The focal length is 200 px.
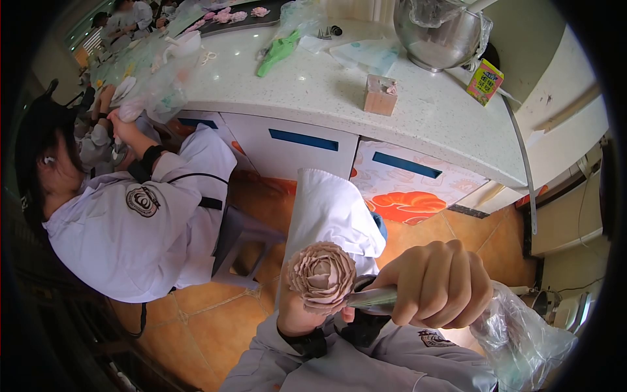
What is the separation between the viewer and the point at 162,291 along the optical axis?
0.35 m

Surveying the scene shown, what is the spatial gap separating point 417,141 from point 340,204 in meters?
0.20

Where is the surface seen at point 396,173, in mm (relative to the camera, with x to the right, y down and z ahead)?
(276, -55, 598)

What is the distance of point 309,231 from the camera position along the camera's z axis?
395mm

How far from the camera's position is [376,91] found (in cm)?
27.8

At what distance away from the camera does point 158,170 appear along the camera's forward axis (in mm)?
342

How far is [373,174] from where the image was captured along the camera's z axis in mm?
659

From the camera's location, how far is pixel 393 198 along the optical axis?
0.78 m

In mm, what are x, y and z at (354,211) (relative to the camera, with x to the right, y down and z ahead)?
(105, 47, 459)

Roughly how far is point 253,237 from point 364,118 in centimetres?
64.2

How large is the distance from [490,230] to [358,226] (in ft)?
4.04

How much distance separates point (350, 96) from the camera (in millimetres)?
340

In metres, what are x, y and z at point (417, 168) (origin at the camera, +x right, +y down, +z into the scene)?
(0.319, -0.067, 0.535)

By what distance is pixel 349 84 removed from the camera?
35.4cm

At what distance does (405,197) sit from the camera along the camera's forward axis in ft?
2.42

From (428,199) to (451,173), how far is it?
0.24 metres
